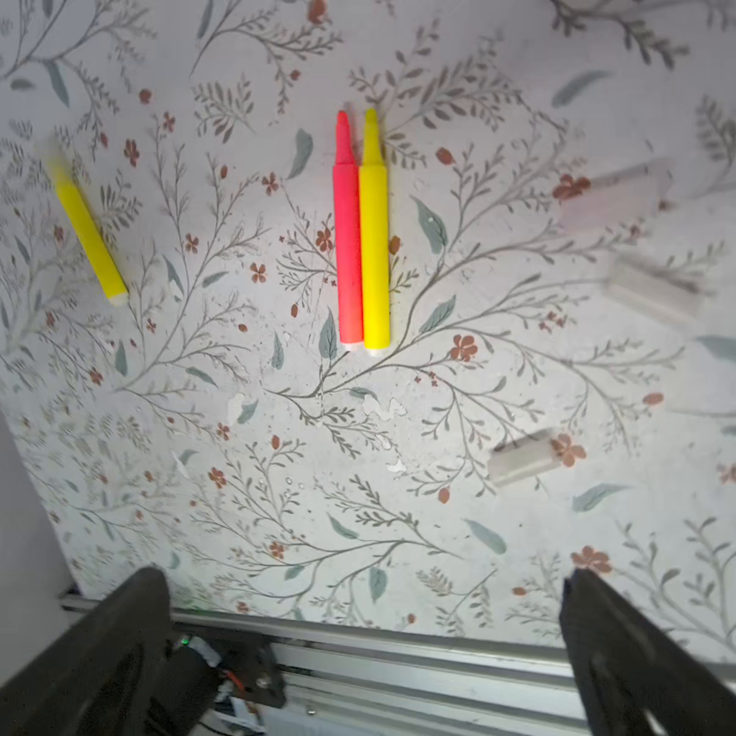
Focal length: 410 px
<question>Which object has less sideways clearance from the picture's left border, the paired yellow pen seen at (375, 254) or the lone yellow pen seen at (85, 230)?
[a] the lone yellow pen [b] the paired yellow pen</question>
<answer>a</answer>
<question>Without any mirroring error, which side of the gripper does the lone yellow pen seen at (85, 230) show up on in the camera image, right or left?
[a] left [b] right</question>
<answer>a</answer>
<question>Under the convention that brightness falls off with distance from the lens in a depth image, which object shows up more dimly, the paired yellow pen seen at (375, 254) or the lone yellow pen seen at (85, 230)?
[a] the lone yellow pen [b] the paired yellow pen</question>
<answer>a</answer>
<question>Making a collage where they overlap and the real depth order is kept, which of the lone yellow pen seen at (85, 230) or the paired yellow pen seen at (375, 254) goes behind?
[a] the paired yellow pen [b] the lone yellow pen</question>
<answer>b</answer>
